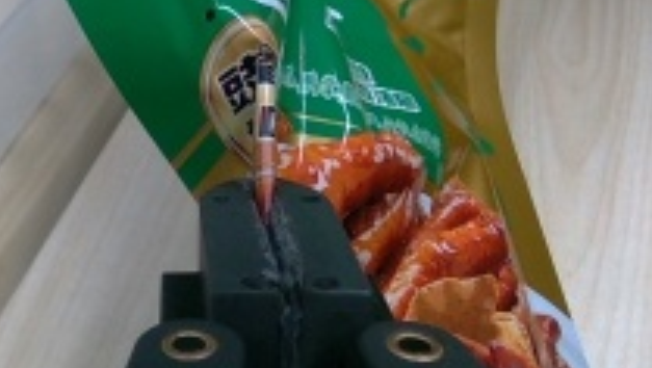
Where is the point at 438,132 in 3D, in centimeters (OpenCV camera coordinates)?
(2.4, -1.1, 15.8)

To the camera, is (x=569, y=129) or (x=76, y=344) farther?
(x=569, y=129)

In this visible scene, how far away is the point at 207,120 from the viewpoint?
12.0 centimetres

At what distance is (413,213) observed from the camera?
0.136m

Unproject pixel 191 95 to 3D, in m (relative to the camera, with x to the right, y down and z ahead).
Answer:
(-0.024, -0.016, 0.119)

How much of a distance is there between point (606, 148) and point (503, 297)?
0.140 m

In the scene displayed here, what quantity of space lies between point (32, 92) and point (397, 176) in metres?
0.148

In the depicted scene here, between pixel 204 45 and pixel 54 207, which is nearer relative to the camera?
pixel 204 45

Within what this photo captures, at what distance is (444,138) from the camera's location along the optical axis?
161 millimetres

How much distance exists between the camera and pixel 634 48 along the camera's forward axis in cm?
28.8

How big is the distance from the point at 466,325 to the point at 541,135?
0.478ft

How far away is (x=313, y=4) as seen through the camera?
144mm

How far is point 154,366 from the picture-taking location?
64mm

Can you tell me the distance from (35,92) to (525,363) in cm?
18.2

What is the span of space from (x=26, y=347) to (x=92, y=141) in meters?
0.078

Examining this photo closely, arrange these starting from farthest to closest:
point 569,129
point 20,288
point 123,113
point 569,129 > point 123,113 > point 20,288

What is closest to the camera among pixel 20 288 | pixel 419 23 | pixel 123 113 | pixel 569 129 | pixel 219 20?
pixel 219 20

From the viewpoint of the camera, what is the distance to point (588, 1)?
0.302 m

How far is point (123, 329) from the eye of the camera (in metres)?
0.191

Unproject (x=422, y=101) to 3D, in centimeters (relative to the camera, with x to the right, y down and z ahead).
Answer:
(2.1, -1.8, 15.8)

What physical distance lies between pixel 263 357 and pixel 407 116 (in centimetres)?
8.4

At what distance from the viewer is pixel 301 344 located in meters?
0.078
